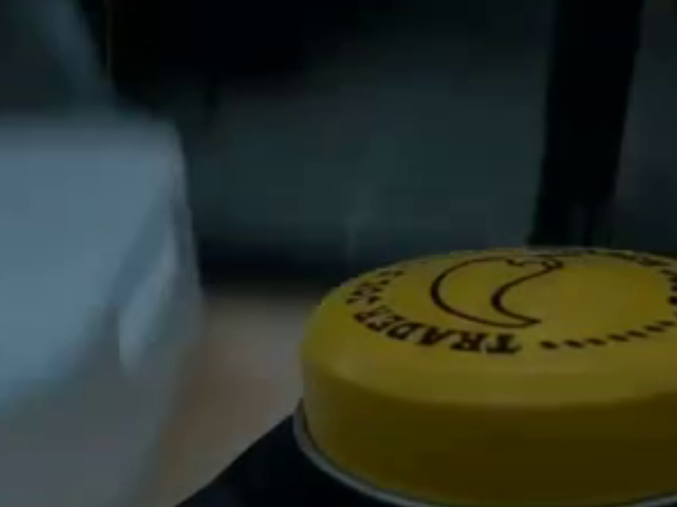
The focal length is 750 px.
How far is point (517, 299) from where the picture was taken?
79 millimetres

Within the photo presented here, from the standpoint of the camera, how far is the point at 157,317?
0.287 m

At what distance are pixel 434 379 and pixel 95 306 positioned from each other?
203 millimetres

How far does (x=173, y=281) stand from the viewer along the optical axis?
30.2cm

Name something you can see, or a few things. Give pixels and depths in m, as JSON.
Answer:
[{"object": "yellow-lidded jar", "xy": [535, 370], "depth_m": 0.063}]

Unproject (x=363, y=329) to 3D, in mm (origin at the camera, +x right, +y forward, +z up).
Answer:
(3, 75, -8)

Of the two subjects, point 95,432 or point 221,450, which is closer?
point 95,432

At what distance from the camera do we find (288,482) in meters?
0.073

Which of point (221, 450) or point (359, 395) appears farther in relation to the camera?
point (221, 450)

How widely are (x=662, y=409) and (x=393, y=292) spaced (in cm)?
3.3

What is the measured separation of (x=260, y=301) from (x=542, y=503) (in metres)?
0.300

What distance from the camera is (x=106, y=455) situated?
0.854 feet

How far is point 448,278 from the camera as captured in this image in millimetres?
86

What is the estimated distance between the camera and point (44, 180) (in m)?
0.330

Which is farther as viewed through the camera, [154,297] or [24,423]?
[154,297]

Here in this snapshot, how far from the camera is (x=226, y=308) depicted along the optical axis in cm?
35.8

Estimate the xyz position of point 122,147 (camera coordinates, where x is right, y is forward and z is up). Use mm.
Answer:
(-86, 323, 43)
